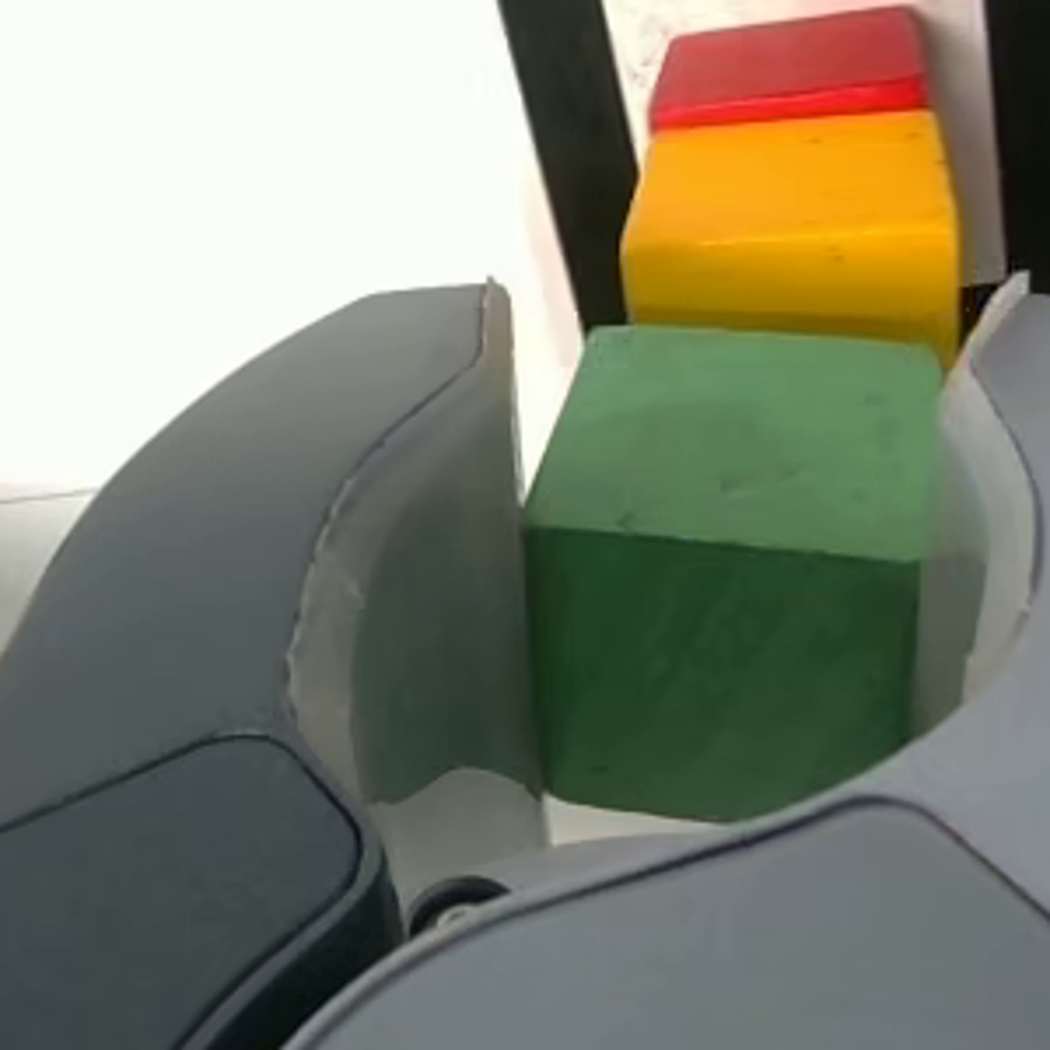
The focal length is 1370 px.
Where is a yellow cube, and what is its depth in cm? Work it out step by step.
Location: (782, 222)
Endpoints: (624, 238), (957, 238)
Span in the image = 957 - 624 = 333 px
Real span ≈ 4.0 cm
Depth = focal length × real span / span in the image = 1370 × 4.0 / 333 = 16.5 cm
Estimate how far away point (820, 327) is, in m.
0.169
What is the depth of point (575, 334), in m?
0.269
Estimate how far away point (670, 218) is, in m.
0.175
